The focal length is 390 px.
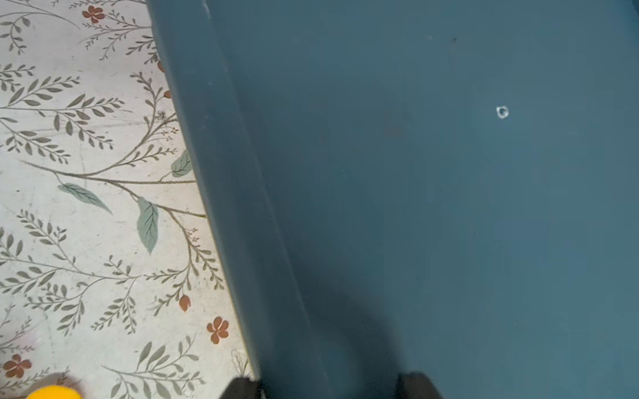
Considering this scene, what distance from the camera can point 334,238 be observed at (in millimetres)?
101

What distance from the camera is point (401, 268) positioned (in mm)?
104

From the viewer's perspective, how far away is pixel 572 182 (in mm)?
124

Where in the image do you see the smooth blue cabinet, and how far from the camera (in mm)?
[411, 72], 115 mm

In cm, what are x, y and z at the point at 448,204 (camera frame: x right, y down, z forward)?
(3.8, 0.1, 11.1)

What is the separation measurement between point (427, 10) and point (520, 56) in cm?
3.6

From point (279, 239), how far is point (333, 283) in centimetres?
1.8

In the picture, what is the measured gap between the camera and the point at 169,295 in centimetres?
29.5

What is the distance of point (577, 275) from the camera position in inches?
4.65

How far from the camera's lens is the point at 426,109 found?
115 mm

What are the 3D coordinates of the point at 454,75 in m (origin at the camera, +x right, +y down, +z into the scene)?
(0.043, -0.037, 0.119)

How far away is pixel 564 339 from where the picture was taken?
0.371ft

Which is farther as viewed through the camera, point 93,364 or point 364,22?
point 93,364

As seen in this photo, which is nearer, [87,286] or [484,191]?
[484,191]

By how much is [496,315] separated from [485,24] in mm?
88

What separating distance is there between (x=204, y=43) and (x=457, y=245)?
0.278ft

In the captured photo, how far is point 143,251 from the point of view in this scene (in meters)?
0.296

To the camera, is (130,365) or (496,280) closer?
(496,280)
